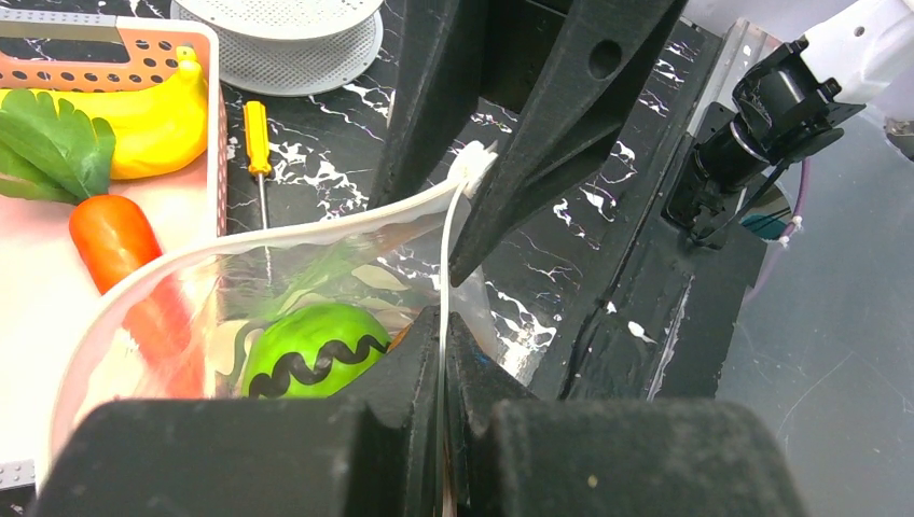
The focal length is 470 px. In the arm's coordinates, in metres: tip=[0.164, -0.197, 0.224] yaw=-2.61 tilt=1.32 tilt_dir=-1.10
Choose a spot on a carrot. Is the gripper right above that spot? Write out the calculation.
Carrot: at (112, 234)
Going straight down, the gripper lands at: (374, 407)
Error right in the image ≈ -0.181 m
Error up in the image ≈ 0.096 m
Image right, in the arm's axes = (cos(yaw), sin(yaw)) = (cos(-2.61), sin(-2.61)) = (-0.862, -0.507)
Image up, in the arm's axes = (-sin(yaw), cos(yaw)) = (0.507, -0.862)
Move = error right × image right + error up × image up = -0.181 × (-0.862, -0.507) + 0.096 × (0.507, -0.862) = (0.205, 0.009) m
Target = tip + move = (0.164, -0.197) + (0.205, 0.009) = (0.369, -0.188) m
Distance to move = √(0.205² + 0.009²) = 0.205 m
Lined up (within 0.02 m)? 0.205 ≥ 0.02, so no
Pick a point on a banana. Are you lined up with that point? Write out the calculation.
Banana: at (153, 115)
Going straight down, the gripper lands at: (374, 407)
Error right in the image ≈ -0.180 m
Error up in the image ≈ 0.194 m
Image right, in the arm's axes = (cos(yaw), sin(yaw)) = (cos(-2.61), sin(-2.61)) = (-0.862, -0.507)
Image up, in the arm's axes = (-sin(yaw), cos(yaw)) = (0.507, -0.862)
Move = error right × image right + error up × image up = -0.180 × (-0.862, -0.507) + 0.194 × (0.507, -0.862) = (0.254, -0.076) m
Target = tip + move = (0.164, -0.197) + (0.254, -0.076) = (0.418, -0.273) m
Distance to move = √(0.254² + (-0.076)²) = 0.265 m
Lined up (within 0.02 m)? 0.265 ≥ 0.02, so no
